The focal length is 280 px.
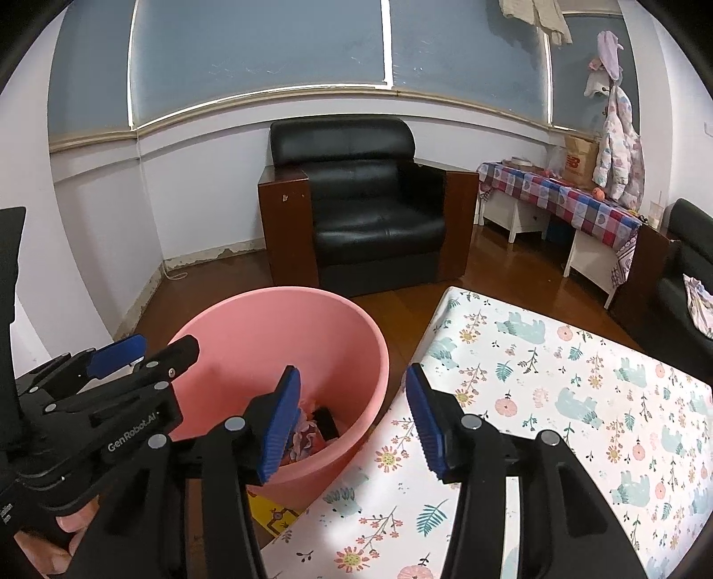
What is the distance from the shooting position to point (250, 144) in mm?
1306

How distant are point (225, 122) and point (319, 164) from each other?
24.62 inches

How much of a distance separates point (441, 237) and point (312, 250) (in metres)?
0.541

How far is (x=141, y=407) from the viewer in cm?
7.4

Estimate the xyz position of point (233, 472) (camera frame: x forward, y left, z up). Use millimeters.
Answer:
(55, 31, -43)

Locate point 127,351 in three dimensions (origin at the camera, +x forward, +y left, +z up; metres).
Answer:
(0.145, 0.164, -0.035)

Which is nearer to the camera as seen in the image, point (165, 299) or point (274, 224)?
point (274, 224)

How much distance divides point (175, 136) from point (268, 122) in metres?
0.557

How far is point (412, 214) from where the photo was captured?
1109 mm

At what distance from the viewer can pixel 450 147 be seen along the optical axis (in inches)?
63.08

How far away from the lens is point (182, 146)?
46.11 inches

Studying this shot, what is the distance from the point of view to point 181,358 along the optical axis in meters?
0.132

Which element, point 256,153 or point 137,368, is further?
point 256,153

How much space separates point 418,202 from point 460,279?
1.437ft

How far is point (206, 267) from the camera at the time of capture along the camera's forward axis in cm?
152.6

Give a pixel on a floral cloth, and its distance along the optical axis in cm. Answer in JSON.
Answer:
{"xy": [557, 401], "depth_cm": 20.5}

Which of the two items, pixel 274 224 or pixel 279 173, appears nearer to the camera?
pixel 274 224

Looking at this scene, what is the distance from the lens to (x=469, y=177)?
0.982 meters
